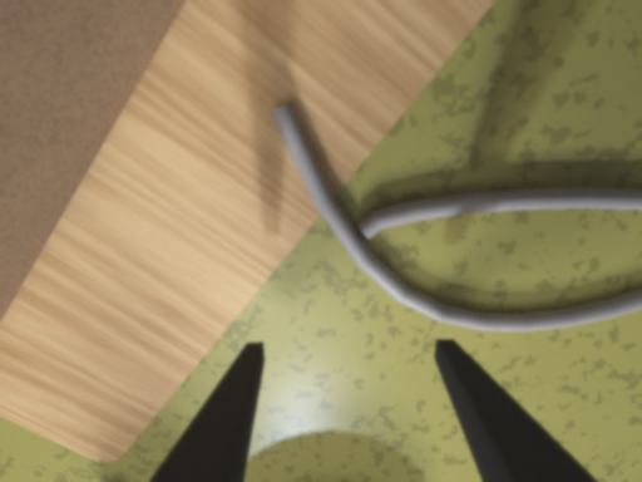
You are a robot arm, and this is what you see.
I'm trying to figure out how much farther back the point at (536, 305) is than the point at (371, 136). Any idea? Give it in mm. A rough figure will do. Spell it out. twenty millimetres
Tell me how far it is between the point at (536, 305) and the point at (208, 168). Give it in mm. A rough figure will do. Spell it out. one hundred fifteen millimetres
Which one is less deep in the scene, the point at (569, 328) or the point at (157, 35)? the point at (157, 35)
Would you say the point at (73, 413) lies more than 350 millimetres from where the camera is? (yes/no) no
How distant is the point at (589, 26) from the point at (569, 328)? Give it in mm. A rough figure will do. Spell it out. ninety-two millimetres
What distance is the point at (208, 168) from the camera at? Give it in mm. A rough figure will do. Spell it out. one hundred six millimetres
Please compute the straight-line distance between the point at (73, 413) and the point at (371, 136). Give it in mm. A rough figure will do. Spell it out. one hundred sixty-one millimetres
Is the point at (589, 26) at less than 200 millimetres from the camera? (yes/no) yes
